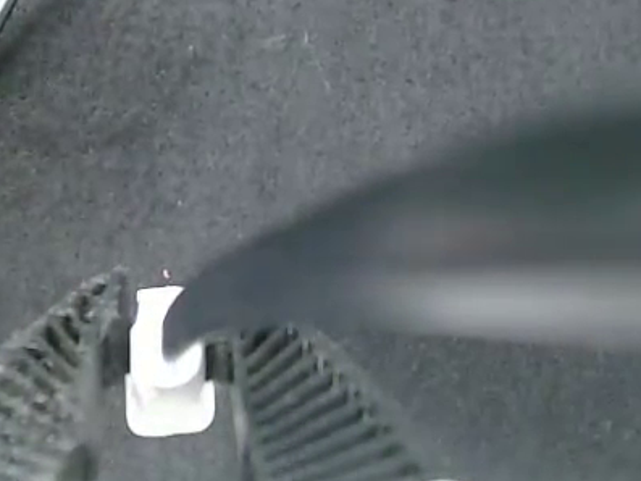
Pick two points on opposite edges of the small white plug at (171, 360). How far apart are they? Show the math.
Physical span ~ 1.2 cm
Edge pixels: (130, 363), (204, 359)
Span in pixels = sqrt((204 - 130)**2 + (363 - 359)**2) = 74 px
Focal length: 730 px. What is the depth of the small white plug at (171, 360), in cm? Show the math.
Depth = focal length * physical span / span in pixels = 730 * 1.2 / 74 = 11.8 cm
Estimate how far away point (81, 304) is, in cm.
12.4
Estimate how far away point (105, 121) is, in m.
0.169
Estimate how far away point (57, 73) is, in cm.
17.1
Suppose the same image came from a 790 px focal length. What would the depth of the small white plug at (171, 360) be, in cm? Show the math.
Depth = focal length * physical span / span in pixels = 790 * 1.2 / 74 = 12.8 cm
